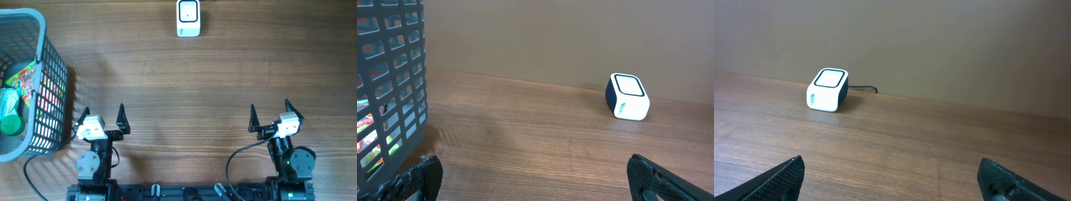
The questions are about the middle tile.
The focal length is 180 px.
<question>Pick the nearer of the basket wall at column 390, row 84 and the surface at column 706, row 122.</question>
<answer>That would be the basket wall at column 390, row 84.</answer>
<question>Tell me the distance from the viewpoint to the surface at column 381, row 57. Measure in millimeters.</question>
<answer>Its depth is about 188 millimeters.</answer>
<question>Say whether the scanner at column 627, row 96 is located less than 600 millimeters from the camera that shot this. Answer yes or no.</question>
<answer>Yes.</answer>
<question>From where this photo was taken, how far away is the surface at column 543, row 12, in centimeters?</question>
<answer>52.1 centimeters or so.</answer>
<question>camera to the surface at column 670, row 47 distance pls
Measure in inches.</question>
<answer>Approximately 21.7 inches.</answer>
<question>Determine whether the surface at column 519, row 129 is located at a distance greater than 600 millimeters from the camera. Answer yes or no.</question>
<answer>No.</answer>
